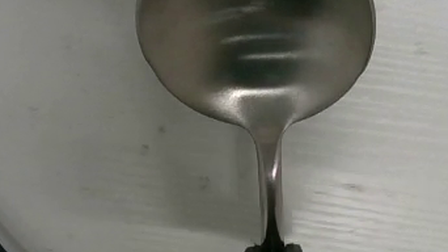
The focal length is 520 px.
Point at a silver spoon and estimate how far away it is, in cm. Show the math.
Location: (256, 17)
Edge pixels: (206, 115), (374, 17)
Span in the image = √((374 - 206)² + (115 - 17)²) = 194 px
True span ≈ 4.5 cm
Distance = focal length × true span / span in the image = 520 × 4.5 / 194 = 12.1 cm
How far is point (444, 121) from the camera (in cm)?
14.7
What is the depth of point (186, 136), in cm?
14.1
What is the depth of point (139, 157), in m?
0.14
